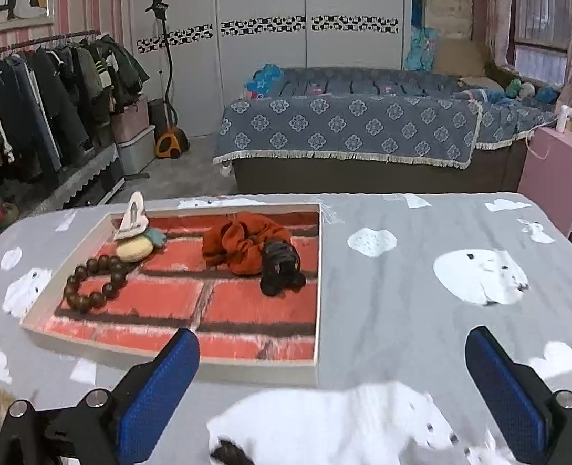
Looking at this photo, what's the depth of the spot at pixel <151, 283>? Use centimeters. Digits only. 36.2
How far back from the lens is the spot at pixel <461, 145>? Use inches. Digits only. 58.0
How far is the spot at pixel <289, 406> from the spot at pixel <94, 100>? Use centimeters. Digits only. 234.9
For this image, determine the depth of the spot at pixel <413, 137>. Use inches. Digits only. 58.1
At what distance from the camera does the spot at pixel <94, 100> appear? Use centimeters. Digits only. 183.8
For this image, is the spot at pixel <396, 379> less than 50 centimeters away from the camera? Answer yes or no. yes
